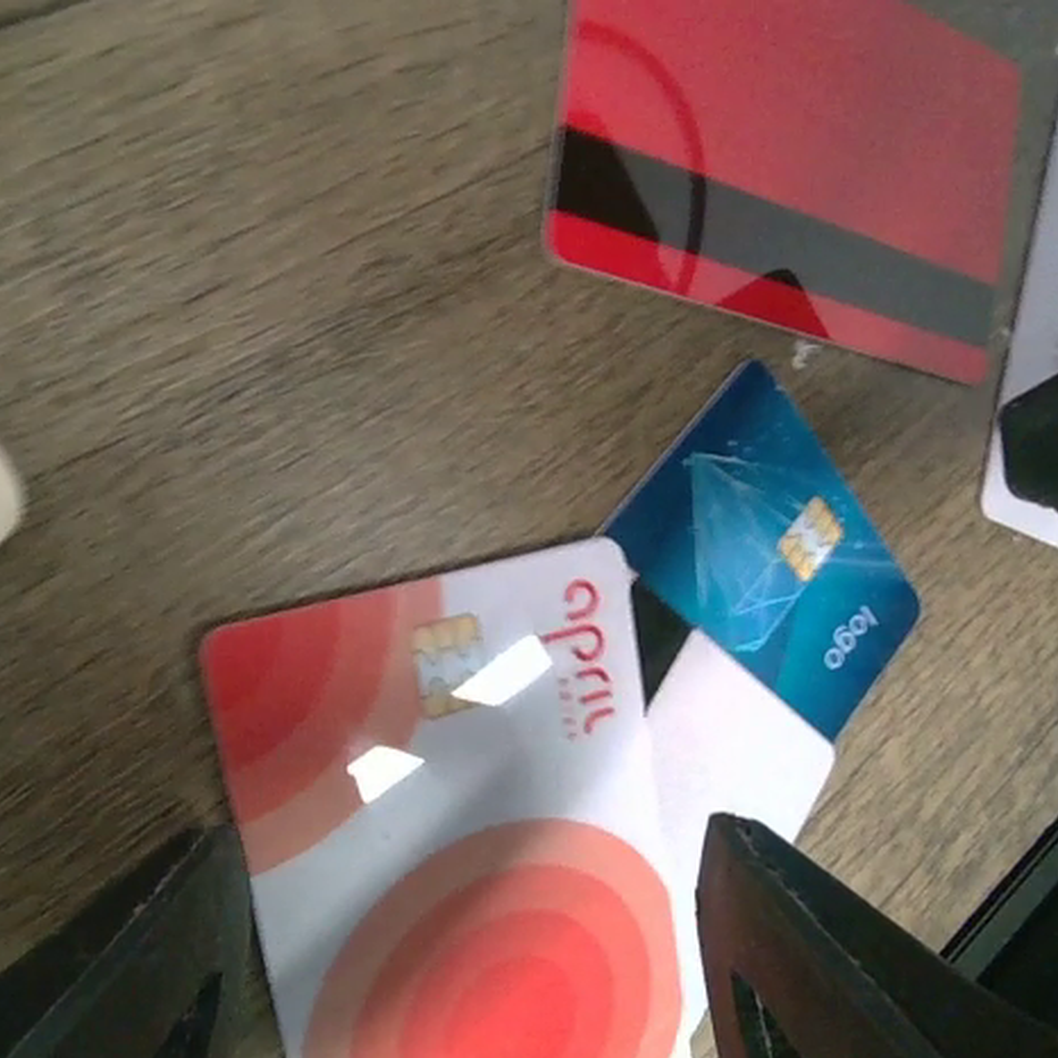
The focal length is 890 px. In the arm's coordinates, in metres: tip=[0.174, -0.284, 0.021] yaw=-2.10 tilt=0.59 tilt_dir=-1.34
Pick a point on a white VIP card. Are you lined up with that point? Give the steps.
White VIP card: pixel (437, 739)
Where the gripper would land: (424, 837)
Offset right in the image: about 0.001 m
Offset up in the image: about 0.011 m
Image right, in the arm's axes = (cos(yaw), sin(yaw)) = (cos(-2.10), sin(-2.10)) = (-0.505, -0.863)
Image up, in the arm's axes = (-sin(yaw), cos(yaw)) = (0.863, -0.505)
Move = offset right * image right + offset up * image up = 0.001 * (-0.505, -0.863) + 0.011 * (0.863, -0.505) = (0.009, -0.006) m
Target = tip + move = (0.174, -0.284) + (0.009, -0.006) = (0.183, -0.290) m
Length of the move = sqrt(0.009^2 + (-0.006)^2) = 0.011 m
Lined up (within 0.02 m)? 0.011 < 0.02, so yes
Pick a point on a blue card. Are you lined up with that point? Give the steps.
Blue card: pixel (743, 527)
Where the gripper would land: (424, 837)
Offset right in the image: about 0.050 m
Offset up in the image: about 0.036 m
Image right, in the arm's axes = (cos(yaw), sin(yaw)) = (cos(-2.10), sin(-2.10)) = (-0.505, -0.863)
Image up, in the arm's axes = (-sin(yaw), cos(yaw)) = (0.863, -0.505)
Move = offset right * image right + offset up * image up = 0.050 * (-0.505, -0.863) + 0.036 * (0.863, -0.505) = (0.006, -0.061) m
Target = tip + move = (0.174, -0.284) + (0.006, -0.061) = (0.180, -0.345) m
Length of the move = sqrt(0.006^2 + (-0.061)^2) = 0.061 m
Lined up (within 0.02 m)? 0.061 >= 0.02, so no
